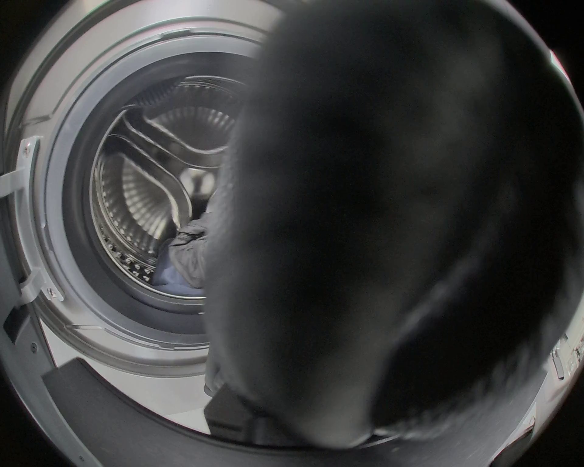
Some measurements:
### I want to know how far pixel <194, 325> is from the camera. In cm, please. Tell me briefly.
From the viewpoint of this photo, pixel <194, 325> is 17.2 centimetres away.

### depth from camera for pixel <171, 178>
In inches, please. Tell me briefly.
The distance from the camera to pixel <171, 178> is 11.3 inches.

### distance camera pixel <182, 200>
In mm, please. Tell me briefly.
Pixel <182, 200> lies at roughly 320 millimetres from the camera.

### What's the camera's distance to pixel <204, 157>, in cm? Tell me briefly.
In camera coordinates, pixel <204, 157> has a depth of 31.2 centimetres.

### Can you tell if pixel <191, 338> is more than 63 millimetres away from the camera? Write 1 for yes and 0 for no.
1

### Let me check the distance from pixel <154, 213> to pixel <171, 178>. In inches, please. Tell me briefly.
The vector from pixel <154, 213> to pixel <171, 178> has a length of 3.9 inches.

